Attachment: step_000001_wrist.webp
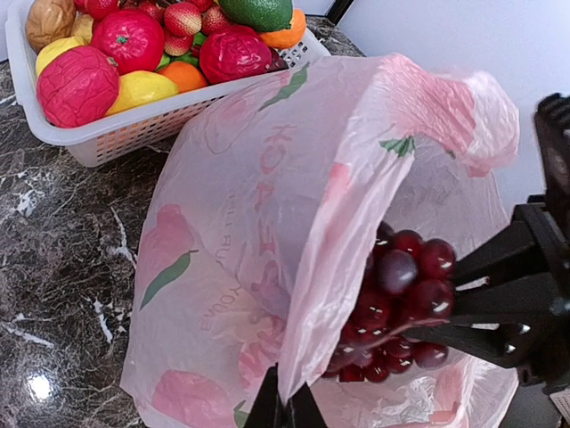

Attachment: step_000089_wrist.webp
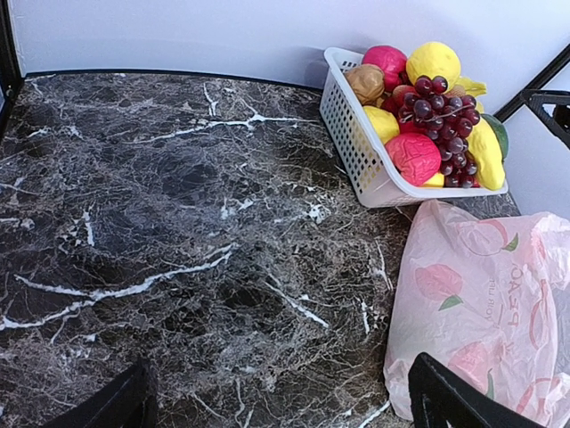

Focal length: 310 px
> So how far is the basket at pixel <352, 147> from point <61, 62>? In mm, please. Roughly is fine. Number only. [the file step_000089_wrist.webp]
462
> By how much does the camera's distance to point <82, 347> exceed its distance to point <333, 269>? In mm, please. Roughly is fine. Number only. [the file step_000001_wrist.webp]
122
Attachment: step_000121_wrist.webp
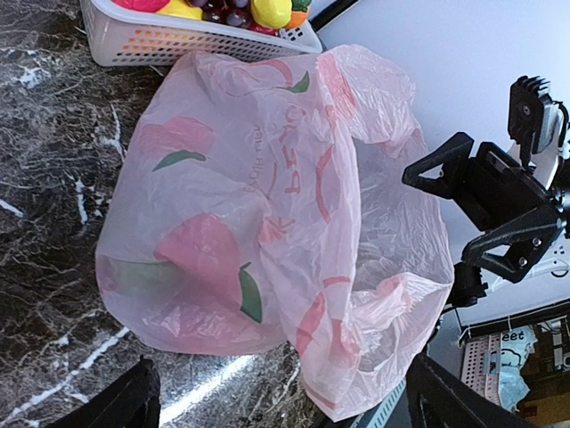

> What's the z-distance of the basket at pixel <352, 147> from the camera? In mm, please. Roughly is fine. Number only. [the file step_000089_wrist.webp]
401
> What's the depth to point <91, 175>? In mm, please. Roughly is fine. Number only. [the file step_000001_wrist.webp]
275
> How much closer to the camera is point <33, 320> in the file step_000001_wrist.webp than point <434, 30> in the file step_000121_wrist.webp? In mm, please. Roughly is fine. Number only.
412
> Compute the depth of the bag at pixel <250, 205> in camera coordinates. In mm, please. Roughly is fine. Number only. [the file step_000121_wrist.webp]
180
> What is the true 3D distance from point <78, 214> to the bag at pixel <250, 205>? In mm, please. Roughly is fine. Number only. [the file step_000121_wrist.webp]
153
